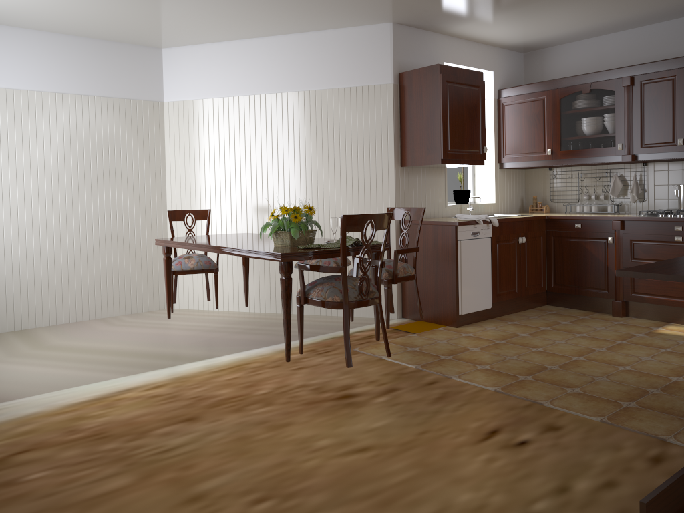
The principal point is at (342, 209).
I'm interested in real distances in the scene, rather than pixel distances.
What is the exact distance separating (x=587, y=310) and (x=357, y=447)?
3294 mm

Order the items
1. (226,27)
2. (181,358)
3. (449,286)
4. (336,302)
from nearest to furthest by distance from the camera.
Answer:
(336,302)
(181,358)
(449,286)
(226,27)

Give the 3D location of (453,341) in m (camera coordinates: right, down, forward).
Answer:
(0.77, 0.92, 4.09)

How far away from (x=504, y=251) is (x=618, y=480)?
286 cm

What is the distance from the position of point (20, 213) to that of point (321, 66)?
275cm

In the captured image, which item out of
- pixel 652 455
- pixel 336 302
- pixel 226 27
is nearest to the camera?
pixel 652 455

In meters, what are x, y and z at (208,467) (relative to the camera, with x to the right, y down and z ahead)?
(-0.52, 1.00, 2.28)

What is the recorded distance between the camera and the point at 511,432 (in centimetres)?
255

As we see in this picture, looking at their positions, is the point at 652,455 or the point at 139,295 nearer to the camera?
the point at 652,455

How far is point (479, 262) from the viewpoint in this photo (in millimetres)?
4655

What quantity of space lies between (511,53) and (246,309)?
3.61 meters

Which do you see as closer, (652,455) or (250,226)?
(652,455)

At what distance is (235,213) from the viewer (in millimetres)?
5351

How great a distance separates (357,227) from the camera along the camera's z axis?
9.43 feet

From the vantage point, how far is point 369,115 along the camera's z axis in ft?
16.2

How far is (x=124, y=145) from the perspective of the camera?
17.5 feet

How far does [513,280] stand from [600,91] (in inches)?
69.2

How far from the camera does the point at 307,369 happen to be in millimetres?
3552

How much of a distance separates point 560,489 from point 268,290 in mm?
3516

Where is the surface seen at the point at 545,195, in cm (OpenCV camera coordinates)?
(204, -14, 592)

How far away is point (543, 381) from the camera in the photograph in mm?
3195

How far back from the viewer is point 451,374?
3357 millimetres

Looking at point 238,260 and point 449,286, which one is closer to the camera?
point 449,286
